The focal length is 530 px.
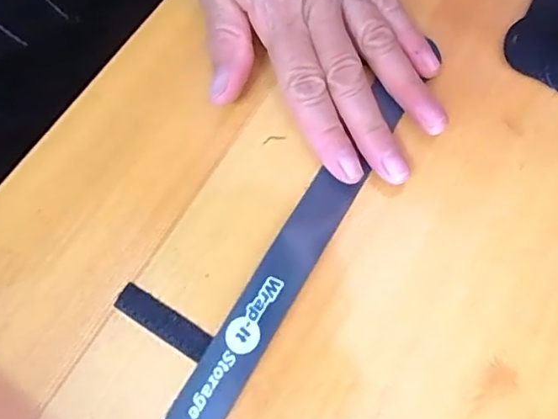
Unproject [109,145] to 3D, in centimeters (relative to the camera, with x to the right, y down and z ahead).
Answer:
(-7.4, -3.0, 24.1)

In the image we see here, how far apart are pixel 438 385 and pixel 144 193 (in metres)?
0.141

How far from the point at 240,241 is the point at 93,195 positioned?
6.7 centimetres

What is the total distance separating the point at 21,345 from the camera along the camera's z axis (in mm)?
221

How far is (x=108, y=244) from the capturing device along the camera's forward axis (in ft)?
0.753

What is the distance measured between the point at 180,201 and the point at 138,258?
0.093 ft

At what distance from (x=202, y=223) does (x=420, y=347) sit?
100 millimetres

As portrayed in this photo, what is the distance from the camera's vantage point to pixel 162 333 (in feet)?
0.716

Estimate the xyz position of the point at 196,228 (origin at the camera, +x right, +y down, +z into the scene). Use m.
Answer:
(-0.034, 0.007, 0.229)

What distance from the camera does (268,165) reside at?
23.3 cm

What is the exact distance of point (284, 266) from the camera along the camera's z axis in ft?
0.716

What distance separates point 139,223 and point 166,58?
0.271ft

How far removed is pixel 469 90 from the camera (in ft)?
0.773

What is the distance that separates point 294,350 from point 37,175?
13.2 cm

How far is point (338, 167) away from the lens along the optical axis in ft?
0.718

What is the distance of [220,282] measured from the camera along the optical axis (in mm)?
221

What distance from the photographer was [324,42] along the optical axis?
0.731 ft

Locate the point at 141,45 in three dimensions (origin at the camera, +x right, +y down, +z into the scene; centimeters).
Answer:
(-6.6, -8.1, 25.8)
